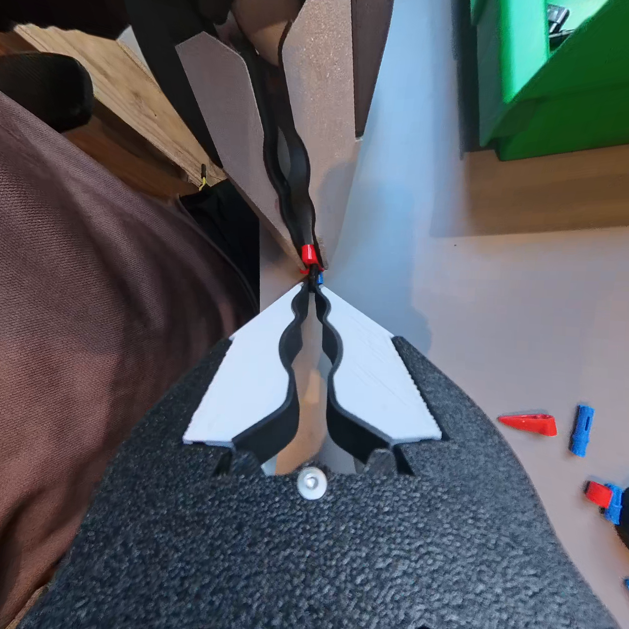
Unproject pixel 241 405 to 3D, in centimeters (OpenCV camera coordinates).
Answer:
(-2.0, 2.5, 7.1)

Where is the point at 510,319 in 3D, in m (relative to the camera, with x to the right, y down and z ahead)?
(0.104, 0.003, 0.140)

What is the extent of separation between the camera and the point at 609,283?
13.1cm

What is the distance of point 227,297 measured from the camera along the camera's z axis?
0.796 ft

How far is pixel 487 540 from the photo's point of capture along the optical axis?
45 millimetres

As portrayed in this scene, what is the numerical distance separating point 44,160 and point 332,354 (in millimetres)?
214

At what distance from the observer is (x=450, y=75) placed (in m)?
0.154

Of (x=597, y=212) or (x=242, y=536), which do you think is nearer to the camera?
(x=242, y=536)

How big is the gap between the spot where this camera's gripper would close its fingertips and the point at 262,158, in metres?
0.070

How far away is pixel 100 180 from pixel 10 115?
4.9 centimetres

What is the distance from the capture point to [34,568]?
0.149 meters

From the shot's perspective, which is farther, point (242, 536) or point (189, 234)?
point (189, 234)

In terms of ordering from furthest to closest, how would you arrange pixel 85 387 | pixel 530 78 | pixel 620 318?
1. pixel 85 387
2. pixel 620 318
3. pixel 530 78

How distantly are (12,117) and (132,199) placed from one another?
0.227 feet

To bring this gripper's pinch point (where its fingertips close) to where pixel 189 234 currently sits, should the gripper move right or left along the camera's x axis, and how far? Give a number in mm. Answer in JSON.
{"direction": "left", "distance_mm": 115}

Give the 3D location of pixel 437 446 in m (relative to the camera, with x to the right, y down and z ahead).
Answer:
(0.029, 0.031, 0.063)

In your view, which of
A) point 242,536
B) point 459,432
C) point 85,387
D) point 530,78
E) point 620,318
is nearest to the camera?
point 242,536

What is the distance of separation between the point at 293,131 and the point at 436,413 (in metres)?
0.113

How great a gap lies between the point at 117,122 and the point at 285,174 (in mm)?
520

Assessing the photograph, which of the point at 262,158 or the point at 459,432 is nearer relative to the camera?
the point at 459,432

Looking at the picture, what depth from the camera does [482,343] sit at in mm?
142

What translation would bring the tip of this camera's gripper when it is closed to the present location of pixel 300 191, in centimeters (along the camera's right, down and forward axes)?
(-0.8, -6.5, 1.7)

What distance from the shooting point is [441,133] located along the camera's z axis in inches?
6.03

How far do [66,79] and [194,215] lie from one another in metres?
0.166

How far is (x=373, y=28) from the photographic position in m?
0.086

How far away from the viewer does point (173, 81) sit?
10.2cm

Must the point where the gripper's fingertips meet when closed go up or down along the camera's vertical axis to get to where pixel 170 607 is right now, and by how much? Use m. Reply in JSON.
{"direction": "down", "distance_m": 0.056}
